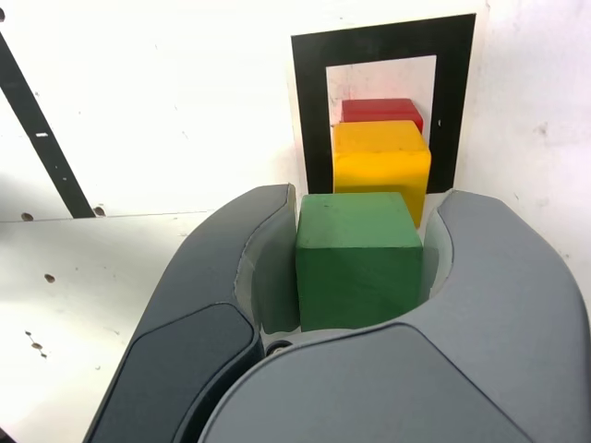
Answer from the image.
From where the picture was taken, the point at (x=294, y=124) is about 227 millimetres away.
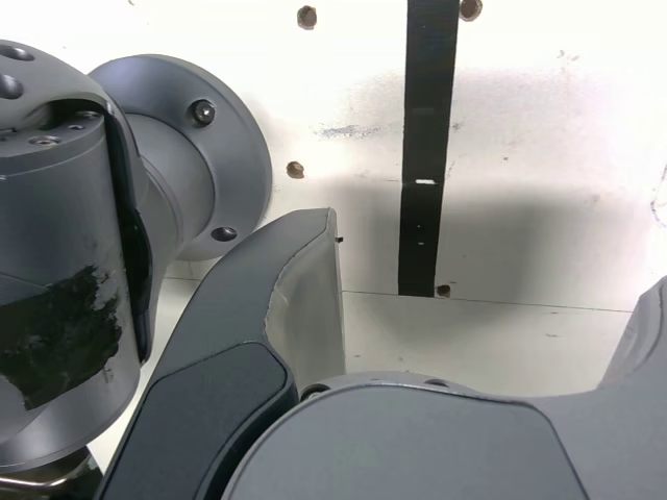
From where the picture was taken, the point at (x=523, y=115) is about 171 millimetres away.
